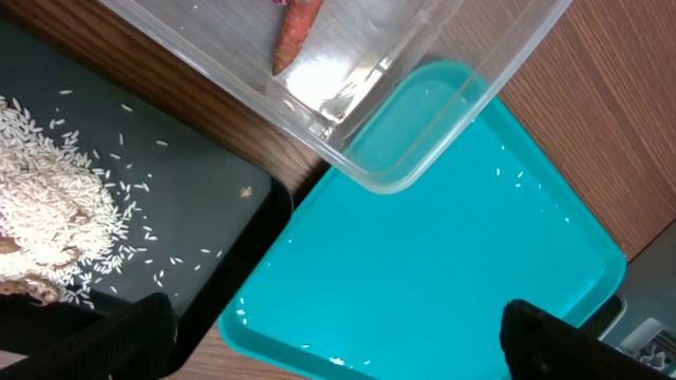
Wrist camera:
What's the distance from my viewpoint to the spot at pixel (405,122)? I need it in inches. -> Maybe 10.6 in.
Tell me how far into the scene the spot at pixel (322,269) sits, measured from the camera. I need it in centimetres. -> 30.6 cm or so.
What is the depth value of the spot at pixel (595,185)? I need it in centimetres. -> Roughly 36.7 cm.
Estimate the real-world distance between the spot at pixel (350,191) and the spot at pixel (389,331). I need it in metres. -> Straight line: 0.174 m.
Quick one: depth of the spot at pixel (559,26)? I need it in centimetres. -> 28.2 cm, roughly.
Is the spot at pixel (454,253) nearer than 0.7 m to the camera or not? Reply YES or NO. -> YES
